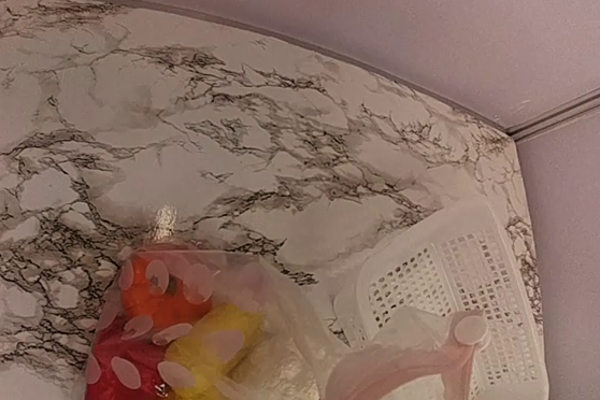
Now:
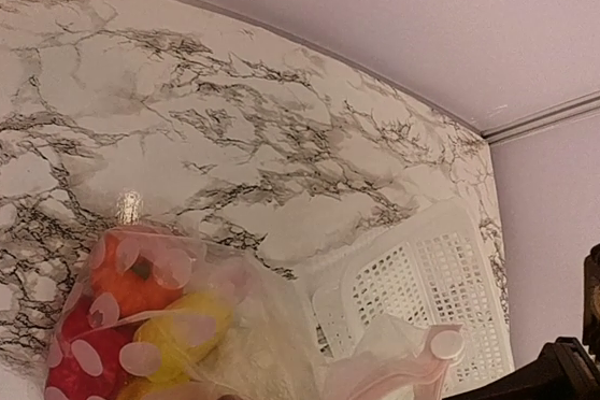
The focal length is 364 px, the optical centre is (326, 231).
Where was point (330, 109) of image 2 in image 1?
[347, 113]
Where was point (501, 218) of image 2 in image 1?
[531, 216]
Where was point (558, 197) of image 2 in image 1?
[587, 191]
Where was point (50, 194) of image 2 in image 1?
[71, 206]
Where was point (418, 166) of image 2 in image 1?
[441, 166]
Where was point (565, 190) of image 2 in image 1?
[593, 184]
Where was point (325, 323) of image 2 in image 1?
[347, 327]
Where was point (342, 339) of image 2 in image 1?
[366, 342]
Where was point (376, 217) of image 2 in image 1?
[399, 219]
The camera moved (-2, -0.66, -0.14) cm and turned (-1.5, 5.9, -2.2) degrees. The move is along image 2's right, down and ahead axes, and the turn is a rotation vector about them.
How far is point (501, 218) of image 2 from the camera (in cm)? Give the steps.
Match in image 1: (531, 216)
Lens distortion: too large to triangulate
Depth by eye ~ 78.9 cm
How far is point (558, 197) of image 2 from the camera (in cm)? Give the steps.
Match in image 1: (587, 191)
Lens distortion: too large to triangulate
Depth by eye ~ 68.9 cm
